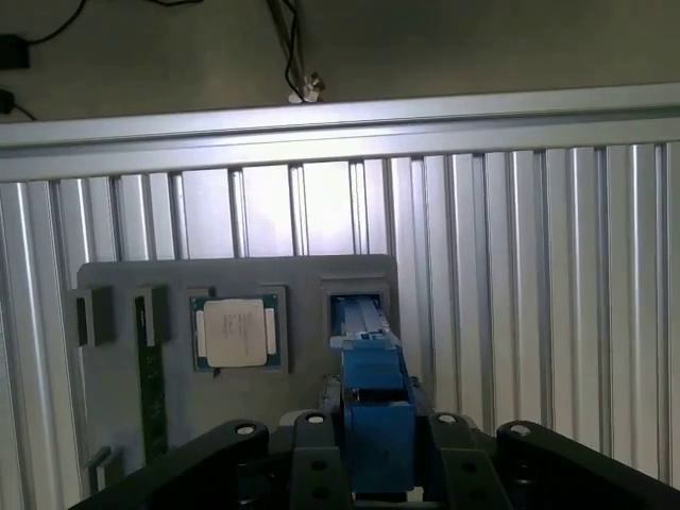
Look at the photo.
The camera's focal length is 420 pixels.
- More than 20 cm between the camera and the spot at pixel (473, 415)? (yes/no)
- yes
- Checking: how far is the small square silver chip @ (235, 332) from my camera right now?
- That's 25.6 cm.
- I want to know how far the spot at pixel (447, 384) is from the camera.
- It's roughly 27.9 cm from the lens.
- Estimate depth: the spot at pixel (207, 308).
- Approximately 25.6 cm.
